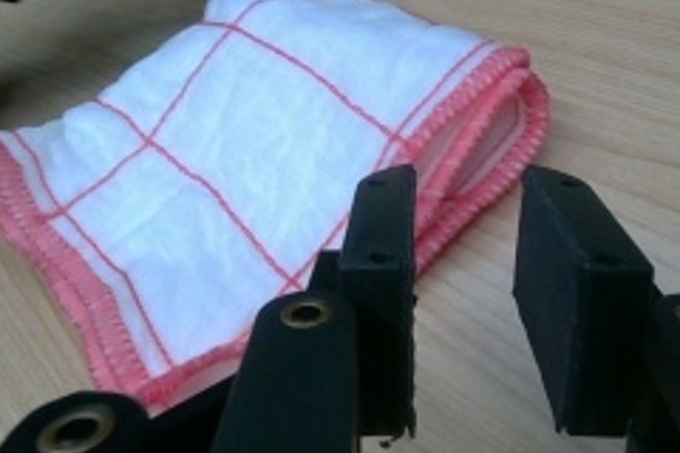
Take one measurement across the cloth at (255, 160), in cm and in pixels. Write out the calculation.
Actual size ≈ 14.0 cm
Endpoints: (51, 288), (464, 31)
Size in pixels = sqrt((464 - 51)^2 + (288 - 31)^2) = 486 px
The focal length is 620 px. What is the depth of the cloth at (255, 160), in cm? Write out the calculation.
Depth = focal length * actual size / size in pixels = 620 * 14.0 / 486 = 17.9 cm
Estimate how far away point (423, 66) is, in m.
0.17
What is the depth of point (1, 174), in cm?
20.1
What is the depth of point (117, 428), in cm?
5.9
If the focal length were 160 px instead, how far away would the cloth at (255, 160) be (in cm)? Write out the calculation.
Depth = focal length * actual size / size in pixels = 160 * 14.0 / 486 = 4.6 cm
